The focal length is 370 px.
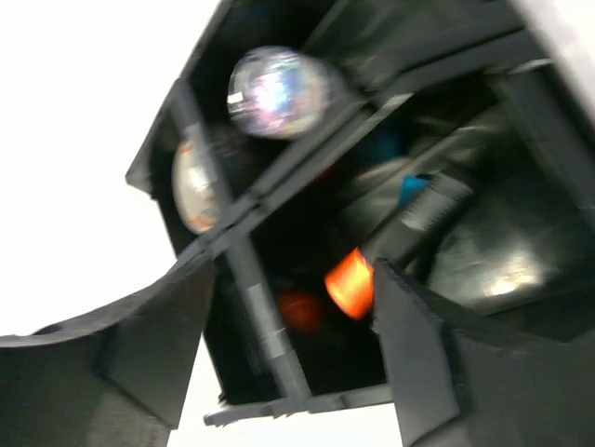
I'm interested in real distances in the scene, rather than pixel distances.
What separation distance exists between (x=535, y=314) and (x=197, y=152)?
219 mm

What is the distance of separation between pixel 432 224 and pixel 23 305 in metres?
0.734

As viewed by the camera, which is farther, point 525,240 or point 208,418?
point 208,418

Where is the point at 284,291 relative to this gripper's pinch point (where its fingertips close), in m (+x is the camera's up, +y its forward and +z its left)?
(-0.025, 0.076, 0.008)

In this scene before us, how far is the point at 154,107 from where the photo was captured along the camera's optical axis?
1.511 feet

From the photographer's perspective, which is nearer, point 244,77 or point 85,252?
point 244,77

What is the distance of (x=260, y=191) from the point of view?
20.8 cm

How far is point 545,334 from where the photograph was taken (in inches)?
5.94

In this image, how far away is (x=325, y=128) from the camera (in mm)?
171

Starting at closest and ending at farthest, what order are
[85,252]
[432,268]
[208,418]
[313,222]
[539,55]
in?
1. [539,55]
2. [432,268]
3. [313,222]
4. [208,418]
5. [85,252]

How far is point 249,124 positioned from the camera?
0.243 m

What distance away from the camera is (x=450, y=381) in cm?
7.3

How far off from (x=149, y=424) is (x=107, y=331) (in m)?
0.035

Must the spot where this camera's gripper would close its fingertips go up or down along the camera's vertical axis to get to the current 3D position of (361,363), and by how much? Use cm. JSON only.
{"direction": "down", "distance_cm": 6.7}

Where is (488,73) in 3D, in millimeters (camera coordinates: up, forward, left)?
(60, 148, -75)

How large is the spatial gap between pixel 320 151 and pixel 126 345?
0.401 feet

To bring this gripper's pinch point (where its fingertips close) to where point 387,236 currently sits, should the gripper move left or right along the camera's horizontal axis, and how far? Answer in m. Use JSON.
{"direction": "right", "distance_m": 0.050}

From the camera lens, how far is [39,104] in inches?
20.51

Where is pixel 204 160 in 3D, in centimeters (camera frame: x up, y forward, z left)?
(4.0, 24.4, 6.8)

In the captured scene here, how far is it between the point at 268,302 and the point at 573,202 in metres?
0.159

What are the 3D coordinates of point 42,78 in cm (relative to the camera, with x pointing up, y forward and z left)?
(20.1, 51.0, 37.3)

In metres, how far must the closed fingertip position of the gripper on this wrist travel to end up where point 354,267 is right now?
0.064

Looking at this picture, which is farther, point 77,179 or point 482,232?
point 77,179

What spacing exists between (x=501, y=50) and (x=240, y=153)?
166mm

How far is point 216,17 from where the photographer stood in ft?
0.740

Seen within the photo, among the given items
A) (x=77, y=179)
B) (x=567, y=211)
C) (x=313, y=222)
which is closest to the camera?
(x=567, y=211)

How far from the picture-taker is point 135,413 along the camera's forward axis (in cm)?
8.7
